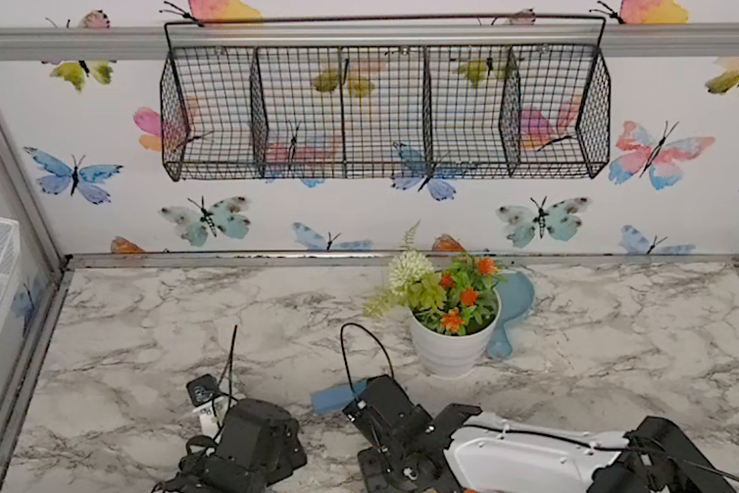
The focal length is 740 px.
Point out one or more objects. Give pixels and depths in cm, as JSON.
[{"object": "white pot with flowers", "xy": [455, 304], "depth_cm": 99.1}]
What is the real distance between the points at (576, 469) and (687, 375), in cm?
60.8
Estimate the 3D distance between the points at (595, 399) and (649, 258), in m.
0.351
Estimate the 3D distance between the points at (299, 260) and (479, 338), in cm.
41.2
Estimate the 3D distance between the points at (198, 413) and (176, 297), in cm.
41.8
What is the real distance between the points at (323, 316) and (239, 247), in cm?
21.6
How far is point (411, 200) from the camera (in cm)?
118.7
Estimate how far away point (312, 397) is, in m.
1.064
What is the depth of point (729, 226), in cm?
122.9
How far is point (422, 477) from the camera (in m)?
0.718
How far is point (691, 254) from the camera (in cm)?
127.8
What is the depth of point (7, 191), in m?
1.119
